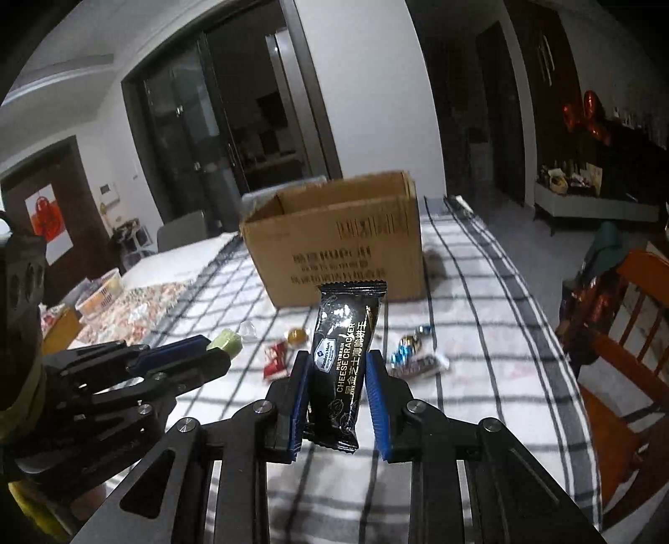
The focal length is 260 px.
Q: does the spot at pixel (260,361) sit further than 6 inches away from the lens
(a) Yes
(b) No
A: a
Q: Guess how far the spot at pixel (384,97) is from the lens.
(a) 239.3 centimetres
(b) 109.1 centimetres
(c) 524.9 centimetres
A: b
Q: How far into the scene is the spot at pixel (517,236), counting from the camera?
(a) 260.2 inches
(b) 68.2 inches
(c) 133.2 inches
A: b
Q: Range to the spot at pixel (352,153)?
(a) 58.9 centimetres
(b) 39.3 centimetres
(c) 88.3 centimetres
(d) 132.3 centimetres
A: d
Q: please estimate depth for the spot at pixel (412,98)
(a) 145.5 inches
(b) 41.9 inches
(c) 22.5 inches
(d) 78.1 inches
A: b
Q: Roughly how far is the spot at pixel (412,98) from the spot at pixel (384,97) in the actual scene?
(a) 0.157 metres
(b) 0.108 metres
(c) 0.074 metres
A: a
